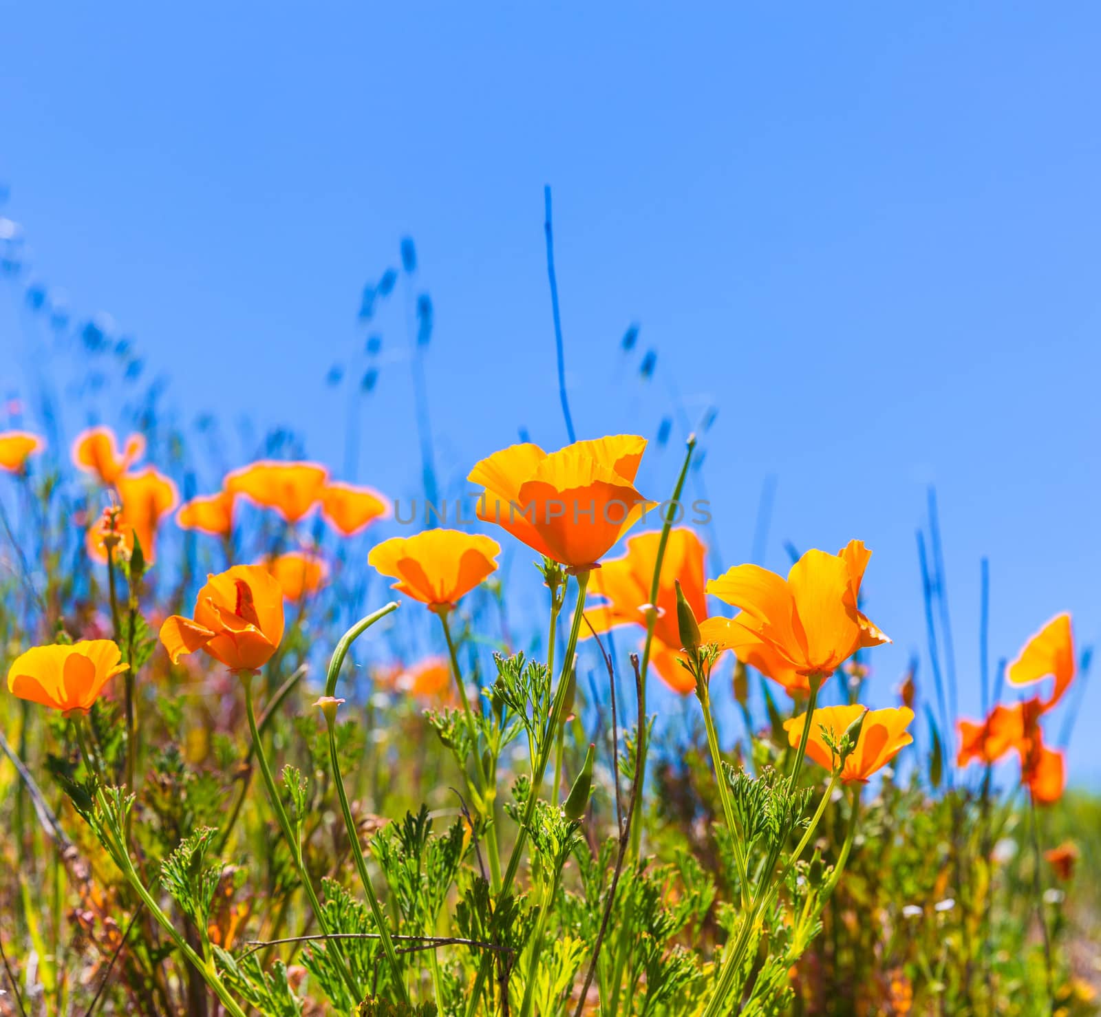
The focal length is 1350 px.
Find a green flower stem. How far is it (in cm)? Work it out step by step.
Location: (651, 636)
Edge pixels: (631, 854), (691, 435)
Span in the image = √((691 - 631)² + (854 - 435)²) = 423 px
Real span ≈ 12.5 cm
Depth = focal length × real span / span in the image = 1350 × 12.5 / 423 = 39.9 cm
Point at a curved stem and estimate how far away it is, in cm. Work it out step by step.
Location: (294, 841)
Edge pixels: (241, 673), (354, 998)
Span in the image = √((354 - 241)² + (998 - 673)²) = 344 px
Real span ≈ 10.1 cm
Depth = focal length × real span / span in the image = 1350 × 10.1 / 344 = 39.6 cm
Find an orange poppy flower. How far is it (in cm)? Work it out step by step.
Location: (796, 615)
Edge pixels: (702, 637), (856, 602)
Span in the image = √((856 - 702)² + (637 - 602)²) = 158 px
Real span ≈ 4.8 cm
Depth = focal length × real span / span in the image = 1350 × 4.8 / 158 = 41.0 cm
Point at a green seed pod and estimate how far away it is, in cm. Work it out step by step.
Location: (581, 788)
Edge pixels: (570, 819), (594, 745)
Span in the image = √((594 - 570)² + (819 - 745)²) = 78 px
Real span ≈ 2.3 cm
Depth = focal length × real span / span in the image = 1350 × 2.3 / 78 = 39.8 cm
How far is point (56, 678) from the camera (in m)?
0.424
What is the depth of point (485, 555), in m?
0.443
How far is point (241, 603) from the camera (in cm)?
42.0
